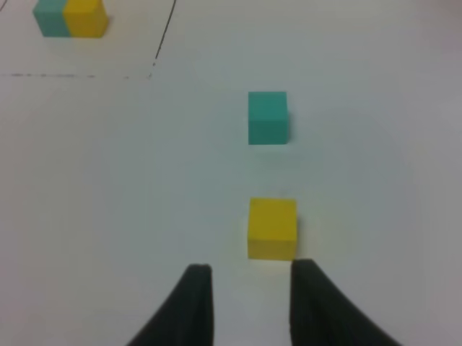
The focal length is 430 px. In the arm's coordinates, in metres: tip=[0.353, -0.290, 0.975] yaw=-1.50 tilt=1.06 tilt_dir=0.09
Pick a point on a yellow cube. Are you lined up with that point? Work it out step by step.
Yellow cube: pixel (272, 228)
Where the gripper would land if it went straight down: below the picture
Error right in the picture ≈ 0.025 m
Error up in the picture ≈ 0.130 m
Picture right, in the arm's axes = (cos(yaw), sin(yaw)) = (cos(-1.50), sin(-1.50)) = (0.071, -0.997)
Picture up, in the arm's axes = (-sin(yaw), cos(yaw)) = (0.997, 0.071)
Move = error right × picture right + error up × picture up = 0.025 × (0.071, -0.997) + 0.130 × (0.997, 0.071) = (0.131, -0.016) m
New position = tip + move = (0.353, -0.290) + (0.131, -0.016) = (0.484, -0.306) m
Length of the move = √(0.131² + (-0.016)²) = 0.132 m
Lined up (within 0.02 m)? 0.132 ≥ 0.02, so no
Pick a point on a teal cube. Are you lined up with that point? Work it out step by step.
Teal cube: pixel (267, 117)
Where the gripper would land if it went straight down: below the picture
Error right in the picture ≈ 0.028 m
Error up in the picture ≈ 0.248 m
Picture right, in the arm's axes = (cos(yaw), sin(yaw)) = (cos(-1.50), sin(-1.50)) = (0.071, -0.997)
Picture up, in the arm's axes = (-sin(yaw), cos(yaw)) = (0.997, 0.071)
Move = error right × picture right + error up × picture up = 0.028 × (0.071, -0.997) + 0.248 × (0.997, 0.071) = (0.249, -0.010) m
New position = tip + move = (0.353, -0.290) + (0.249, -0.010) = (0.602, -0.300) m
Length of the move = √(0.249² + (-0.010)²) = 0.249 m
Lined up (within 0.02 m)? 0.249 ≥ 0.02, so no
